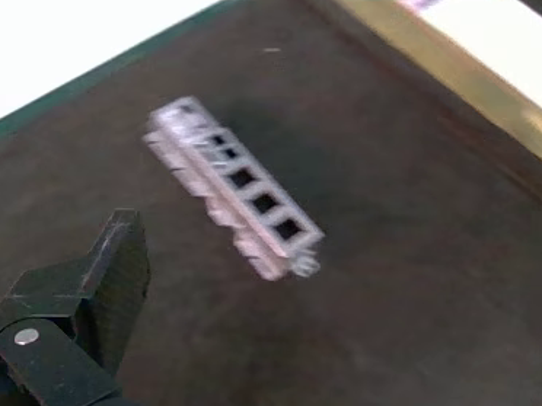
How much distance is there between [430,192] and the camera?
41.6 centimetres

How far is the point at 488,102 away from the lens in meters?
0.462

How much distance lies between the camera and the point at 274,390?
34.0 centimetres

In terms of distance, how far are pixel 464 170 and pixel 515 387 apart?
14.8 cm

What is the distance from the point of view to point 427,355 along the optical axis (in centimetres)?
35.9

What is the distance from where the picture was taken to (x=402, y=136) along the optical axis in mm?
438

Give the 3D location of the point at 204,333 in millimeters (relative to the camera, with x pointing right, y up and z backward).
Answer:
(-36, -72, -351)

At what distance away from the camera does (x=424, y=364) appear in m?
0.357

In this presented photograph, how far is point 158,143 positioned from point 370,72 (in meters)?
0.168

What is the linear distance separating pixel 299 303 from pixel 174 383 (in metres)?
0.082

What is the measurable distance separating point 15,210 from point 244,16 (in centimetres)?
22.0

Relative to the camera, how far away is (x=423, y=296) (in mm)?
378

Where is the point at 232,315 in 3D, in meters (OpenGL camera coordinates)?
(-0.021, -0.063, -0.359)

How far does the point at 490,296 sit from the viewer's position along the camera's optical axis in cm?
38.3

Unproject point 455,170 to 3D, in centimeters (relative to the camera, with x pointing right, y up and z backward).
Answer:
(12.7, 2.2, -42.8)

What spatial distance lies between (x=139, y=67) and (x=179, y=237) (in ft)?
0.441

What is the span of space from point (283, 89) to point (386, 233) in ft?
0.423

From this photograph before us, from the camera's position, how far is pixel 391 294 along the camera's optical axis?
0.376 m
